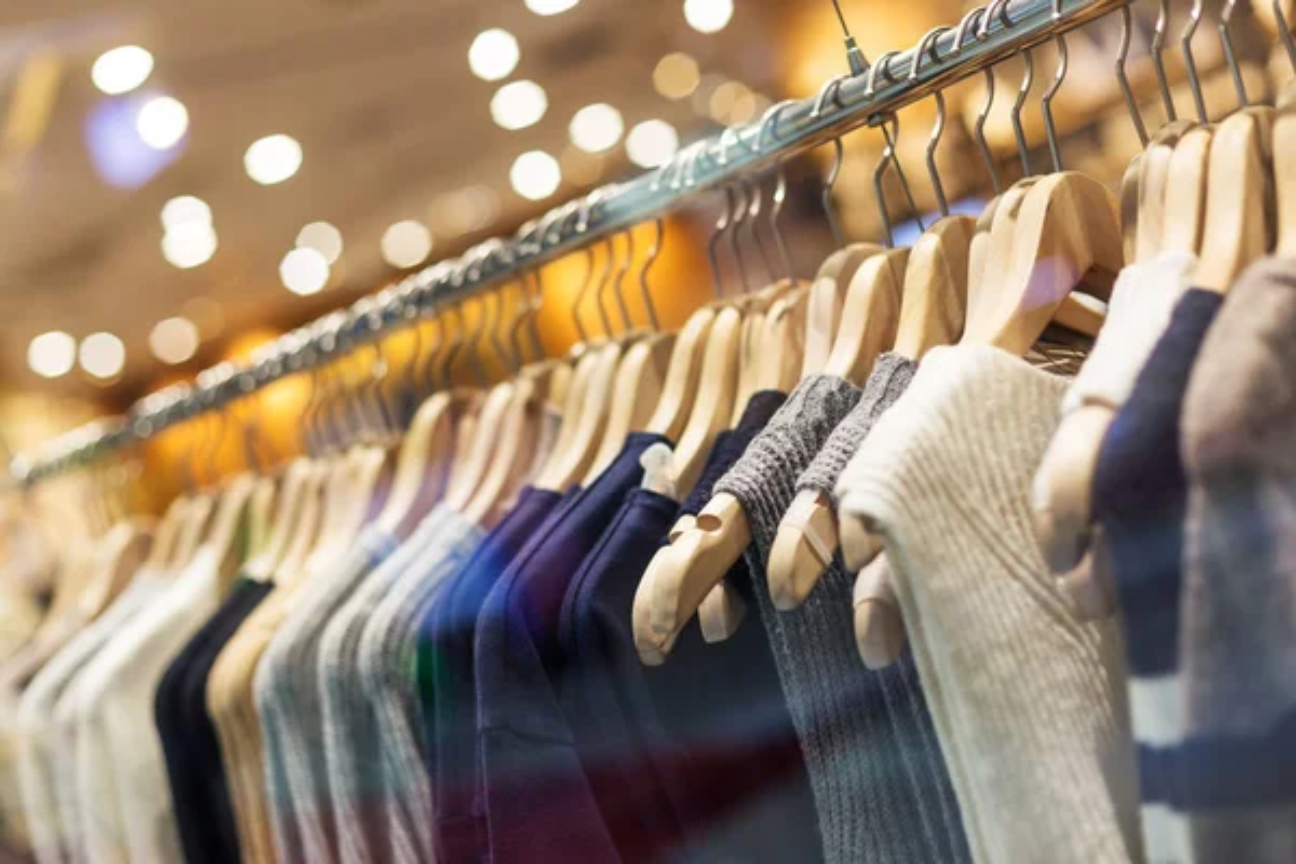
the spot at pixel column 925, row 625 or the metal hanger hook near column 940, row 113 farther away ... metal hanger hook near column 940, row 113
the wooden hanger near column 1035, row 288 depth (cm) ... 90.3
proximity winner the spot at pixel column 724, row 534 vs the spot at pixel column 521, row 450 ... spot at pixel column 724, row 534
